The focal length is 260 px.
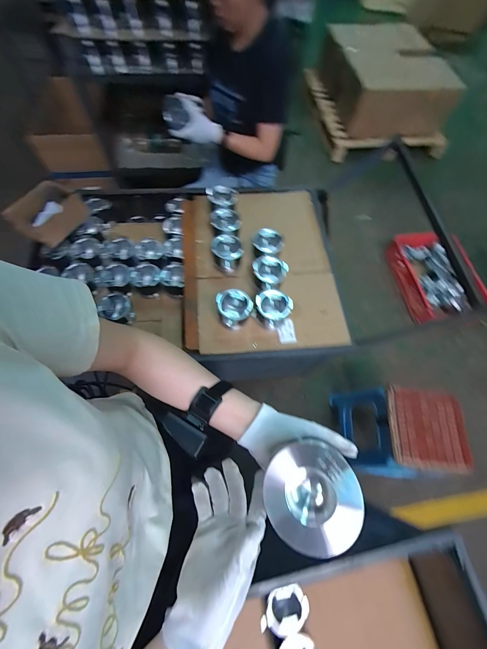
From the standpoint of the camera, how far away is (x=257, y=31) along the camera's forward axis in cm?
85.1

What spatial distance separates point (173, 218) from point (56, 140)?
87.2 cm

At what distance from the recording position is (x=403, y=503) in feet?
4.123

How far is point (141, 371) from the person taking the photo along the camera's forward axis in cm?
36.6

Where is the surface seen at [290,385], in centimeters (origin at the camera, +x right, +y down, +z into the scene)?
(26.8, 34.4, 147.0)

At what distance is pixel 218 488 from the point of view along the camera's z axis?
31.7 cm

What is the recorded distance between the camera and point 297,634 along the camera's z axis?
64.7 cm

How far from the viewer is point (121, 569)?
233 mm

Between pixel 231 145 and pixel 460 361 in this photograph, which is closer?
pixel 231 145

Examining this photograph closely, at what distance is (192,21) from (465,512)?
2586 millimetres

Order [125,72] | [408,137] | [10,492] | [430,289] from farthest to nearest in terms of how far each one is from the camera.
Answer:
[408,137] → [430,289] → [125,72] → [10,492]

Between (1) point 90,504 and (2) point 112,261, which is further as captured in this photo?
(2) point 112,261

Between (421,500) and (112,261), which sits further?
(421,500)

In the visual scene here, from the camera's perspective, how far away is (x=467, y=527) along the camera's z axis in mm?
1184

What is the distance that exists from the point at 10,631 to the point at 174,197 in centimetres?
117.6

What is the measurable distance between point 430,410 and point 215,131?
1.282m

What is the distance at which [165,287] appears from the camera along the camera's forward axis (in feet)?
2.971

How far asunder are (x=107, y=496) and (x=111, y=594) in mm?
93

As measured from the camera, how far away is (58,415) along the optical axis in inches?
7.69

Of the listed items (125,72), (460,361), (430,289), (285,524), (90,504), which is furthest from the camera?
(430,289)

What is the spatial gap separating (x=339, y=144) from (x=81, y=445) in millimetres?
2618

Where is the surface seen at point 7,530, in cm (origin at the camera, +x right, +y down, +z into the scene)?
(-14.7, 12.8, 16.1)

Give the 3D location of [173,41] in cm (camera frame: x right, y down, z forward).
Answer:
(-28.9, -117.4, 107.1)
